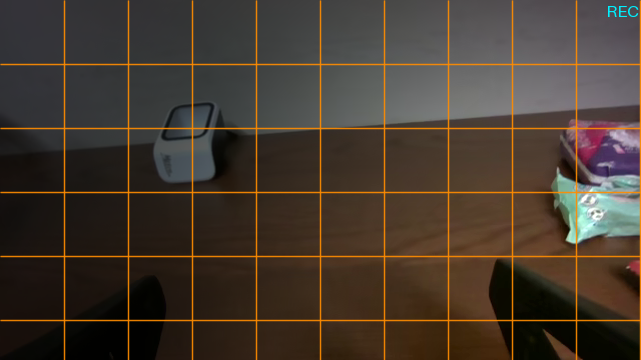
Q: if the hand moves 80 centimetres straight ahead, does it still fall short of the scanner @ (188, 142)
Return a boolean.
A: false
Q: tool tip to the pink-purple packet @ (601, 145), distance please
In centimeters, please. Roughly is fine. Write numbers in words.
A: forty-three centimetres
